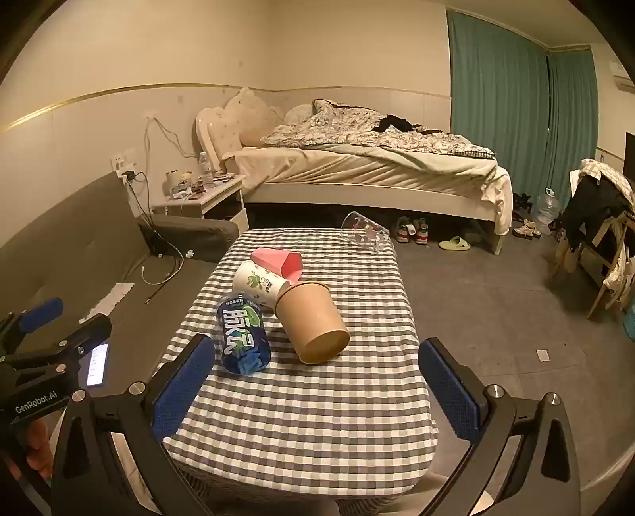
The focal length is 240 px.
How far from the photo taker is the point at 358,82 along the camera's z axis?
2.167 m

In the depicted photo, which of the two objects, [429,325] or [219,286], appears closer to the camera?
[219,286]

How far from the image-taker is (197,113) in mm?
1317

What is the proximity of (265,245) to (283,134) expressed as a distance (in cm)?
129.1

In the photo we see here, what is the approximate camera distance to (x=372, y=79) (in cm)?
211.0

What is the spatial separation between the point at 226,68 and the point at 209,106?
483 mm

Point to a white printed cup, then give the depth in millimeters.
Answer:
(259, 284), 389 millimeters

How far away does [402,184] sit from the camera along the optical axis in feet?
4.450

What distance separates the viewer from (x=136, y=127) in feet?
2.860

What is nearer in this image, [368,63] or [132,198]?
[132,198]

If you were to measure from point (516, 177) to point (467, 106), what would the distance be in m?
1.138

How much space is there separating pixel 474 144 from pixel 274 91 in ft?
8.236

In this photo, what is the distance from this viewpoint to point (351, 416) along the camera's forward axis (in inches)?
10.10

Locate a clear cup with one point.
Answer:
(364, 234)

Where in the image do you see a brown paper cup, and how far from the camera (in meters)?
(314, 321), 0.299 meters

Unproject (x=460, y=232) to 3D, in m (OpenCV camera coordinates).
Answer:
(1.067, -0.258, 1.594)

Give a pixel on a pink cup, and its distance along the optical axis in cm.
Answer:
(280,260), 43.5 cm

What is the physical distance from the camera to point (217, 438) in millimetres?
227

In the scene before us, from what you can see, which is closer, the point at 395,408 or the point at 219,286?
the point at 395,408

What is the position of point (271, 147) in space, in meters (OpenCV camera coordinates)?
(-0.320, -0.830, 1.540)

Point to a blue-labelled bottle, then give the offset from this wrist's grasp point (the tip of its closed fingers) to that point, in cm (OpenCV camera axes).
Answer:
(241, 337), offset (-9.6, 5.2, 15.8)

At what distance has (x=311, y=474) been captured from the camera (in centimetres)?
19.7
